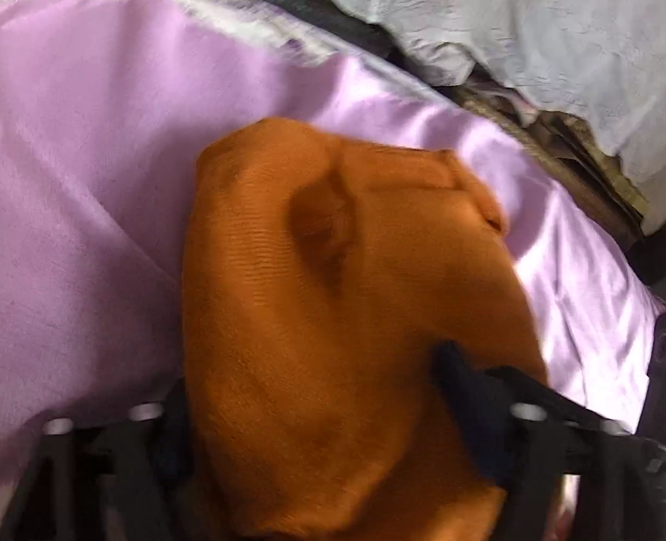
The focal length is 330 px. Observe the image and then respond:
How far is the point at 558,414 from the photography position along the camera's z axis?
3.28 inches

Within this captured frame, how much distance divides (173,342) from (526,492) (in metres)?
0.10

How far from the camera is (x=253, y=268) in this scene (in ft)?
0.30

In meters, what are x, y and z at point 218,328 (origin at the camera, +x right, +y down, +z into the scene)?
(-0.030, 0.015, 0.082)

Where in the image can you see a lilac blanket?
(45,180)

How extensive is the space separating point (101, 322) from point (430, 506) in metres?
0.11

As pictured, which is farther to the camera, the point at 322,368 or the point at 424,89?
the point at 424,89

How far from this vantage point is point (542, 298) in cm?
21.6

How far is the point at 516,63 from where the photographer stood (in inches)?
12.97

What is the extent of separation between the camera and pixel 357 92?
0.20 metres

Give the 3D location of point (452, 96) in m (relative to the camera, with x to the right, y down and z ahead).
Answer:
(0.165, -0.240, 0.389)

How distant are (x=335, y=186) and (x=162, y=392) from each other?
3.69 inches

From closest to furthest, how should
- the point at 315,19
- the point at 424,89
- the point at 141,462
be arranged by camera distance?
the point at 141,462 < the point at 424,89 < the point at 315,19

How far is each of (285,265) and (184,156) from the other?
0.242ft

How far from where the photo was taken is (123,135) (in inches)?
4.42

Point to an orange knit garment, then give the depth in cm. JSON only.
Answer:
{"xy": [341, 298], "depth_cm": 10.6}

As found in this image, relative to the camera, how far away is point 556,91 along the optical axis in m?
0.34

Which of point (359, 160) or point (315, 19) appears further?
point (315, 19)

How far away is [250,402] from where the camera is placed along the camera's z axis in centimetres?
7.8
